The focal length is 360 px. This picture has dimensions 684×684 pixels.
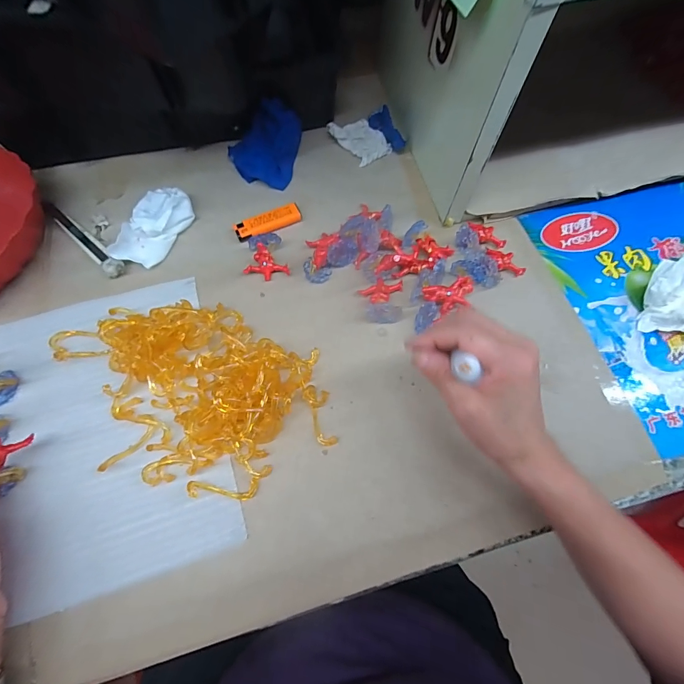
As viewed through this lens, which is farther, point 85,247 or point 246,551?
point 85,247

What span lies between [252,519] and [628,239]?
20.22 inches

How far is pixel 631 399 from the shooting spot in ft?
1.157

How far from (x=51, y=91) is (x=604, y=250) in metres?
0.654

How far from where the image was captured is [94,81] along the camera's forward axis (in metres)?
0.399

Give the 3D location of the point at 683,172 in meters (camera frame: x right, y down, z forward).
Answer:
(0.415, -0.206, 0.433)

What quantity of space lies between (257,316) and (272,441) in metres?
0.134

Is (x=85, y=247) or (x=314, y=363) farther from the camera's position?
(x=85, y=247)

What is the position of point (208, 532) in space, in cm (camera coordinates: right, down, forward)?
(-11.5, 16.4, 30.6)

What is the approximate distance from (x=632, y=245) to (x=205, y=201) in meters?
0.518

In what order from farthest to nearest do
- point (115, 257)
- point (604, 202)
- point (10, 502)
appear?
point (604, 202)
point (115, 257)
point (10, 502)

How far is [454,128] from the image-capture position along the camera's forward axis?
14.35 inches

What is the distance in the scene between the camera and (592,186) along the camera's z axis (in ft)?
1.425

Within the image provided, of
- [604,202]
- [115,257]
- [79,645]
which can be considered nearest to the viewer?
[79,645]

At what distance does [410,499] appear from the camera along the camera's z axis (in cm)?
32.3

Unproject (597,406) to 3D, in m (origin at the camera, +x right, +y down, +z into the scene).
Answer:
(0.254, 0.064, 0.354)

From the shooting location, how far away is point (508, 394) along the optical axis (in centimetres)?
23.5

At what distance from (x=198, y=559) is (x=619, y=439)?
1.314ft

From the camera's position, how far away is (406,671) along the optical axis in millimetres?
293

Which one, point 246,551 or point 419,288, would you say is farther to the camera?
point 419,288

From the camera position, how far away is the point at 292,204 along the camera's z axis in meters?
0.430

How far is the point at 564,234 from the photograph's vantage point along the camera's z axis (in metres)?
0.428

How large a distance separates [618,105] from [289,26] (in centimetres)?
45.7
